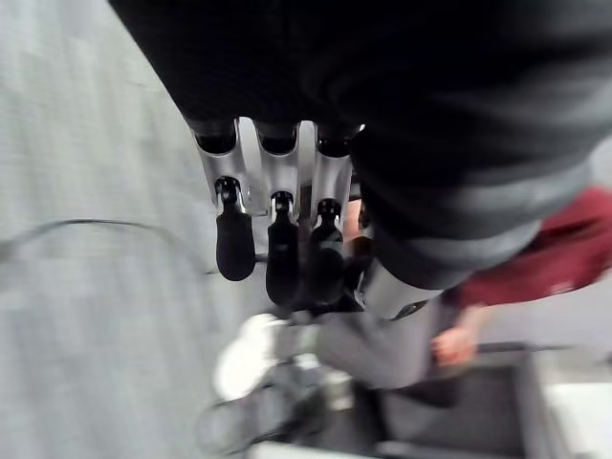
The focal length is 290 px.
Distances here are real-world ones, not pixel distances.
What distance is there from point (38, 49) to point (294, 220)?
736 millimetres

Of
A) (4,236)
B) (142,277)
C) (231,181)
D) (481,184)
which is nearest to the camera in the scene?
(481,184)

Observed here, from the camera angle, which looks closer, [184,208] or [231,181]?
[231,181]

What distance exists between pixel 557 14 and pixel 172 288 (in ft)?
2.609

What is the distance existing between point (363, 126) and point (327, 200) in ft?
0.235

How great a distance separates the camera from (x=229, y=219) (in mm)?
131

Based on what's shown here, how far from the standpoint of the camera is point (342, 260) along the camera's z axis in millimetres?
124

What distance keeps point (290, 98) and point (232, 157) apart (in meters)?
0.056

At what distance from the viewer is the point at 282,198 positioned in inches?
5.78

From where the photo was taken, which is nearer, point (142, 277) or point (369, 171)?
point (369, 171)

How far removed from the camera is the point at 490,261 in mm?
68

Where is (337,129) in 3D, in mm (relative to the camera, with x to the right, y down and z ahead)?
(7, -35, 92)

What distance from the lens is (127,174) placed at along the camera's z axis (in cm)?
65.1

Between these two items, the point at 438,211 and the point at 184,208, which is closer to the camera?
the point at 438,211

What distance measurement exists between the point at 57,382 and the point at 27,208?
30.7cm

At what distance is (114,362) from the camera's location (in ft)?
1.901

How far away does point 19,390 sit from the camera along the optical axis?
0.446 m

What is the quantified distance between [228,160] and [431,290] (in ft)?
0.300

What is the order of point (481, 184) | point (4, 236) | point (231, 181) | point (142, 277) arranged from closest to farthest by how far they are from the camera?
point (481, 184), point (231, 181), point (4, 236), point (142, 277)

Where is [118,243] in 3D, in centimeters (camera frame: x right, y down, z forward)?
(-42.0, 0.6, 62.0)

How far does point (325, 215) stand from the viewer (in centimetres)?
12.9

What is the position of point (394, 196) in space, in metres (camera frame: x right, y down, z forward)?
(0.017, -0.009, 0.062)

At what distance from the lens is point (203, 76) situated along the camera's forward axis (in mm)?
66
